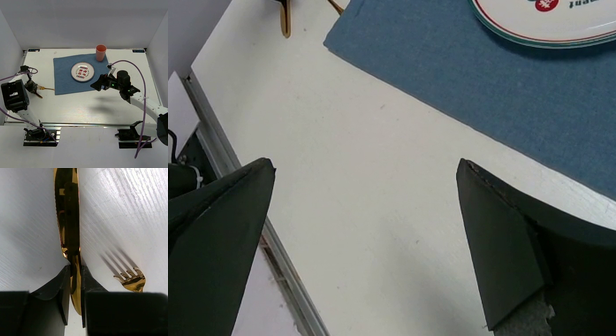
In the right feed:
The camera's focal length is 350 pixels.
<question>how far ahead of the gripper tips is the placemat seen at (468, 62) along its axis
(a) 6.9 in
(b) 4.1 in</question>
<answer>(a)</answer>
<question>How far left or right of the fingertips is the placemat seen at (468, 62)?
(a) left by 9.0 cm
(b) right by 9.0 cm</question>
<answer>(b)</answer>
